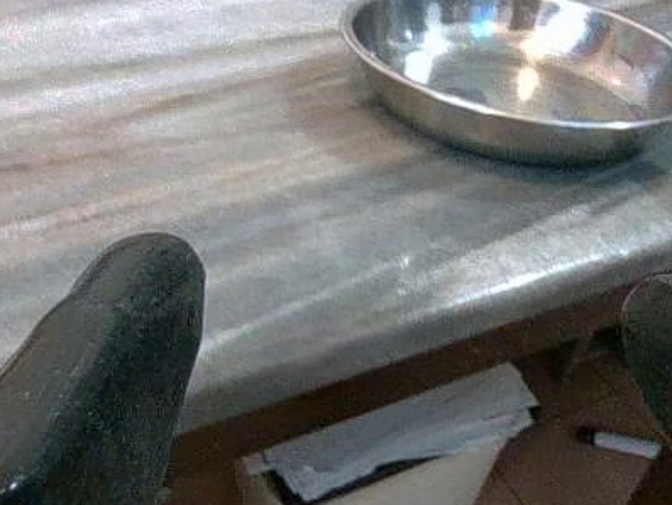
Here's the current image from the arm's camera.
The surface at 132,24 and the surface at 247,370 are 9.6 in apart.
The estimated depth of the surface at 124,482 from the camera is 2.9 in.
The distance of the surface at 490,110 from the surface at 403,87 is about 1.4 in.
Between the surface at 473,126 and the surface at 337,222, the distance is 2.6 in.
In this image, the depth of the surface at 337,222 is roughly 9.2 in.
In terms of distance to the camera, between the surface at 247,370 and the surface at 403,87 the larger belongs to the surface at 403,87.
The camera's distance to the surface at 132,24 comes out to 14.2 in.
